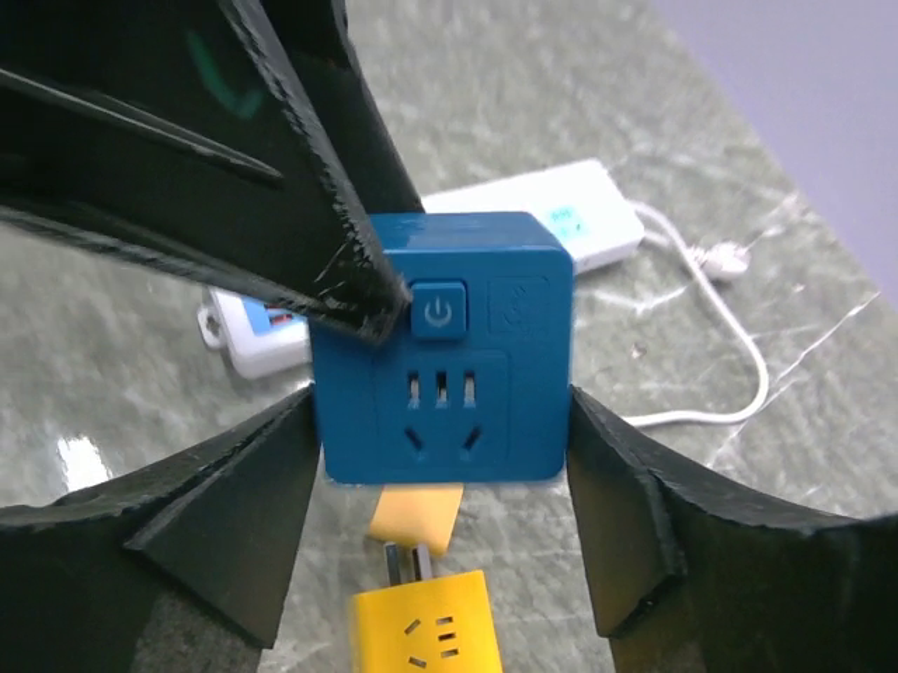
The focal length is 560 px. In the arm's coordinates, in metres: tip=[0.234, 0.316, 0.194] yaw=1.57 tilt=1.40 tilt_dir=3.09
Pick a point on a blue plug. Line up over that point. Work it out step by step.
Blue plug: at (459, 400)
Spot straight below the gripper: (439, 402)
Offset right in the image: about 0.000 m
Offset up in the image: about -0.008 m
Image right, in the arm's axes = (cos(yaw), sin(yaw)) = (cos(1.57), sin(1.57)) = (0.001, 1.000)
Image up, in the arm's axes = (-sin(yaw), cos(yaw)) = (-1.000, 0.001)
Move = offset right * image right + offset up * image up = 0.000 * (0.001, 1.000) + (-0.008) * (-1.000, 0.001) = (0.008, 0.000) m
Goal = tip + move = (0.234, 0.316) + (0.008, 0.000) = (0.242, 0.316) m
Distance to move = sqrt(0.008^2 + 0.000^2) = 0.008 m
Lined up before the move (within 0.02 m)? 0.008 < 0.02, so yes
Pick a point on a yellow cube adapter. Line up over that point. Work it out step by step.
Yellow cube adapter: at (428, 624)
Spot straight below the gripper: (439, 402)
Offset right in the image: about 0.023 m
Offset up in the image: about -0.050 m
Image right, in the arm's axes = (cos(yaw), sin(yaw)) = (cos(1.57), sin(1.57)) = (0.001, 1.000)
Image up, in the arm's axes = (-sin(yaw), cos(yaw)) = (-1.000, 0.001)
Move = offset right * image right + offset up * image up = 0.023 * (0.001, 1.000) + (-0.050) * (-1.000, 0.001) = (0.050, 0.023) m
Goal = tip + move = (0.234, 0.316) + (0.050, 0.023) = (0.284, 0.339) m
Distance to move = sqrt(0.050^2 + 0.023^2) = 0.055 m
Lined up before the move (within 0.02 m)? 0.055 >= 0.02, so no
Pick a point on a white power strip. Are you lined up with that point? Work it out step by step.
White power strip: at (575, 199)
Spot straight below the gripper: (439, 402)
Offset right in the image: about 0.128 m
Offset up in the image: about 0.232 m
Image right, in the arm's axes = (cos(yaw), sin(yaw)) = (cos(1.57), sin(1.57)) = (0.001, 1.000)
Image up, in the arm's axes = (-sin(yaw), cos(yaw)) = (-1.000, 0.001)
Move = offset right * image right + offset up * image up = 0.128 * (0.001, 1.000) + 0.232 * (-1.000, 0.001) = (-0.232, 0.128) m
Goal = tip + move = (0.234, 0.316) + (-0.232, 0.128) = (0.002, 0.444) m
Distance to move = sqrt((-0.232)^2 + 0.128^2) = 0.265 m
Lined up (within 0.02 m)? 0.265 >= 0.02, so no
